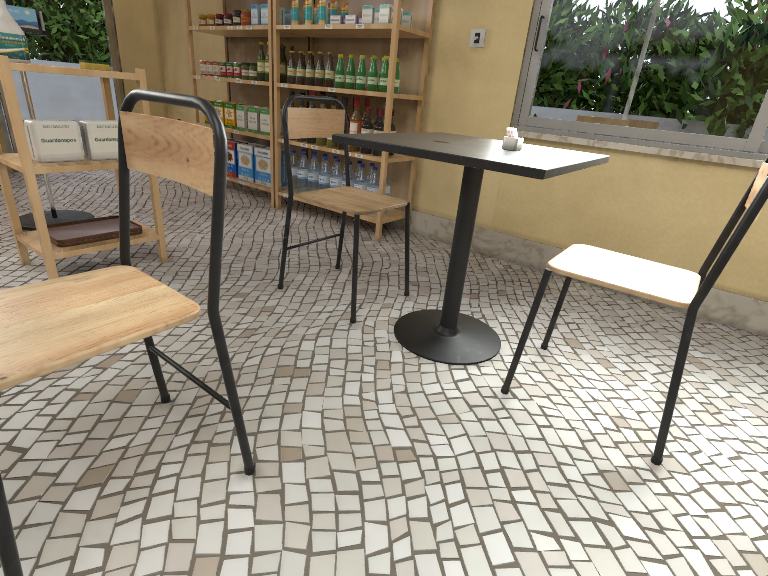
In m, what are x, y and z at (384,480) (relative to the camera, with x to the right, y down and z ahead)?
(0.001, 0.476, 1.087)

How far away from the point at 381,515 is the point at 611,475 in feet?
2.08

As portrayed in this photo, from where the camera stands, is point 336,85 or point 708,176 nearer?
point 708,176

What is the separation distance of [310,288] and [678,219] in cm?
180.2

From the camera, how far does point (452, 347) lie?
1669 mm

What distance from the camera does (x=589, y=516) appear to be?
1.04 meters

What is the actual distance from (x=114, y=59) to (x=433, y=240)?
137.38 inches

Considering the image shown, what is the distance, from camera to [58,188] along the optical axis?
337.2cm

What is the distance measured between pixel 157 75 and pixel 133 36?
36.5 cm

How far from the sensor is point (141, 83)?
6.173 feet

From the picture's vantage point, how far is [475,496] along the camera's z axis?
1066 millimetres

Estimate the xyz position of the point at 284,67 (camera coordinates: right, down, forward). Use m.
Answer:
(-0.711, -1.576, 3.141)

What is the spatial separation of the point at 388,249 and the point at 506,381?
1434 mm

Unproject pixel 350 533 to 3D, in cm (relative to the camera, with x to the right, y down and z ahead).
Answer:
(-7.2, 53.0, 94.9)

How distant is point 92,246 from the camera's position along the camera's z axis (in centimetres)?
193.4

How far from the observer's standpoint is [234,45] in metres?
3.63

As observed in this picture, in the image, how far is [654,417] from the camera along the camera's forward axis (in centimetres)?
140.9

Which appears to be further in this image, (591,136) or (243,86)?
(243,86)

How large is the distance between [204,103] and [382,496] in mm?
917

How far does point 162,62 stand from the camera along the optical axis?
4362 mm

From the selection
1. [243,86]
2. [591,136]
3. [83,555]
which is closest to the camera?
[83,555]

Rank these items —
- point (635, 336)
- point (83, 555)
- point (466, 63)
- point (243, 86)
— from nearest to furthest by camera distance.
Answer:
point (83, 555) → point (635, 336) → point (466, 63) → point (243, 86)

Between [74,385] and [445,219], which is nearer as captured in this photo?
[74,385]
